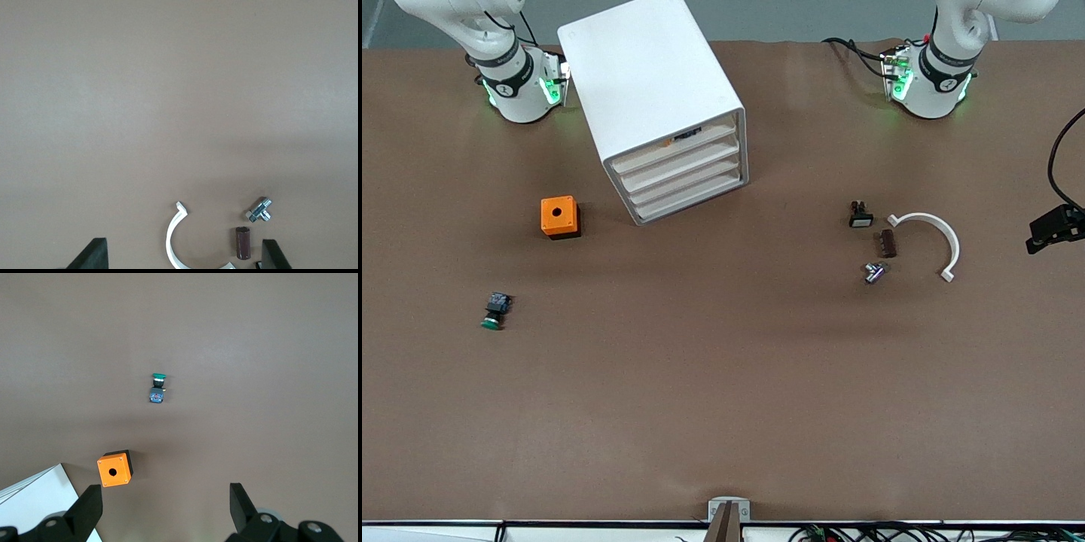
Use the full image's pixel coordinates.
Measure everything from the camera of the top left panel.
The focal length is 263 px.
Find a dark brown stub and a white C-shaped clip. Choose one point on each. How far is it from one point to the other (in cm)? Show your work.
Dark brown stub: at (243, 242), depth ≈ 53.8 cm
White C-shaped clip: at (180, 265), depth ≈ 54.3 cm
Difference in the image plane ≈ 13.9 cm
Depth difference = 54.3 - 53.8 = 0.5 cm
Straight-line distance = sqrt(difference in the image plane^2 + depth difference^2) = sqrt(13.9^2 + 0.5^2) = 13.9 cm
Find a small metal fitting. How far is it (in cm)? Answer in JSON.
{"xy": [260, 210], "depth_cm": 53.8}
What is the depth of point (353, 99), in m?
0.54
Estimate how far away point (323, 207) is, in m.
0.57
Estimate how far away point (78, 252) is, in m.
0.54
